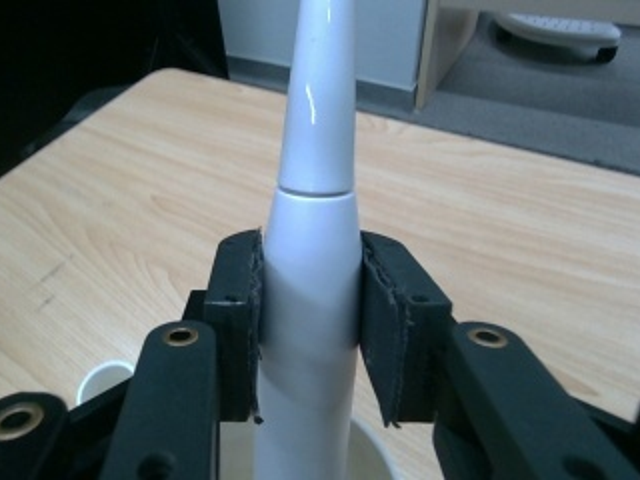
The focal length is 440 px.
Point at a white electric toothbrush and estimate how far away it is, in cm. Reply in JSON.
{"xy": [313, 239], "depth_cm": 8.6}
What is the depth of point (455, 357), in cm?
6.7
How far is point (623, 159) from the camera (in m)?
1.122
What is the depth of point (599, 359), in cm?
23.3
